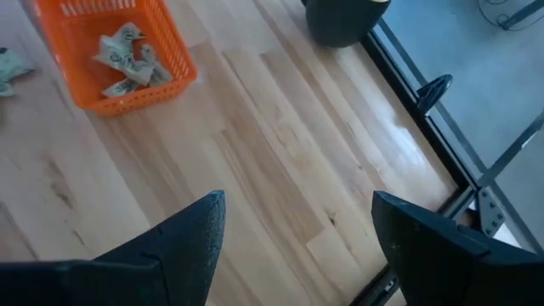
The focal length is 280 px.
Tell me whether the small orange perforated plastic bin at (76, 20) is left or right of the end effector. Left for the small orange perforated plastic bin at (76, 20).
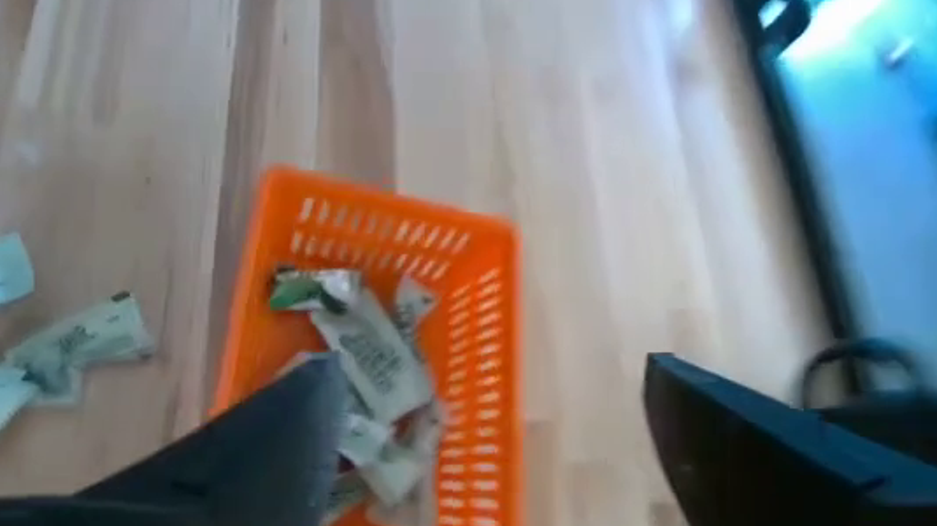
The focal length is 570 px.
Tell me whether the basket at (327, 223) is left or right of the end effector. Left for the basket at (327, 223).
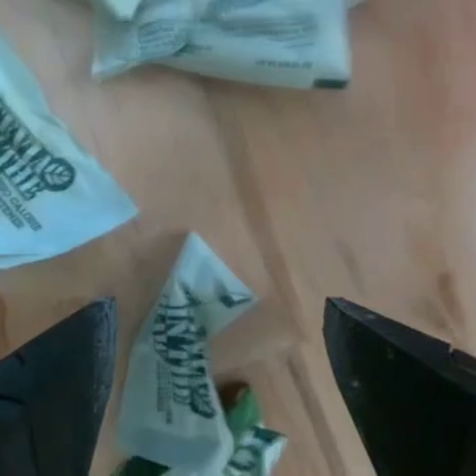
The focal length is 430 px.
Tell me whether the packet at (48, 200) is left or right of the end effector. Left for the packet at (48, 200).
